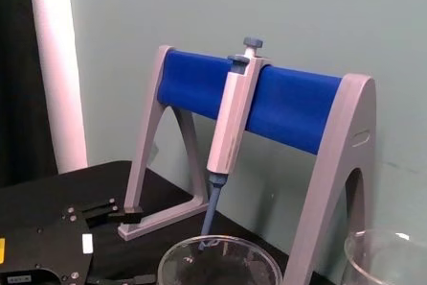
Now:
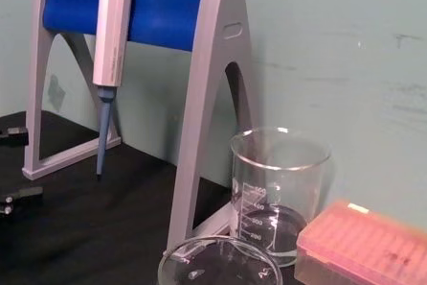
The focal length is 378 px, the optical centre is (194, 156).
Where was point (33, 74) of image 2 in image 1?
[142, 142]
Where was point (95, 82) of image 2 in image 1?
[209, 167]
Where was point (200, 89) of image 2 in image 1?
[322, 195]
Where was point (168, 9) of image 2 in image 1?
[292, 107]
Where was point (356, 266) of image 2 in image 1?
out of view
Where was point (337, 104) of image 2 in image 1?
out of view
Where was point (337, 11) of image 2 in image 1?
out of view
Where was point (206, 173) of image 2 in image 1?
hidden
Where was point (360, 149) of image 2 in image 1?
out of view
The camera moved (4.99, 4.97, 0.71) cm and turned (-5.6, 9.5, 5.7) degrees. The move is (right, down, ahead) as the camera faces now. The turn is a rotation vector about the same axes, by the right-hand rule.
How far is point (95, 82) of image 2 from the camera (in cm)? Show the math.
In image 1: (209, 167)
Lens distortion: small
Without the rotation = (209, 167) rotated by (5.6, -9.5, -5.7) degrees = (145, 132)
Parallax in x = 145 − 95 = 50 px
Pixels from centre = 145 − 194 = -49 px
Depth = (focal length × move right − pixels from centre × move ahead) / parallax = (378 × 4.99 − (-49) × 0.71) / 50 = (1886.22 − (-34.79)) / 50 = 1921.01 / 50 = 38.4 cm
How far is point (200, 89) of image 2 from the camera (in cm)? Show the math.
In image 1: (322, 195)
Lens distortion: small
Without the rotation = (322, 195) rotated by (5.6, -9.5, -5.7) degrees = (256, 148)
Parallax in y = 148 − 89 = 59 px
Pixels from centre = 148 − 156 = -8 px
Depth = (focal length × move down − pixels from centre × move ahead) / parallax = (378 × 4.97 − (-8) × 0.71) / 59 = (1878.66 − (-5.68)) / 59 = 1884.34 / 59 = 31.9 cm
